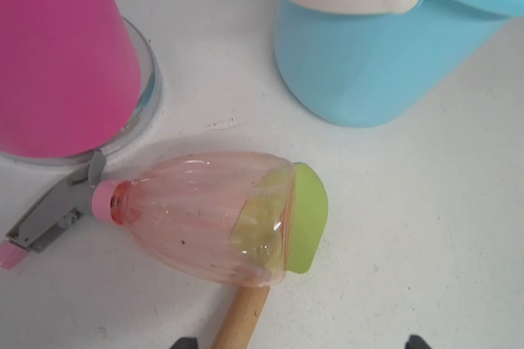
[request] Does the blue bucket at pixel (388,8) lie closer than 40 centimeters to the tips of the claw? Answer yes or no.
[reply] Yes.
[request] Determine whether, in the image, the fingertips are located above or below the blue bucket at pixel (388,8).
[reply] Below.
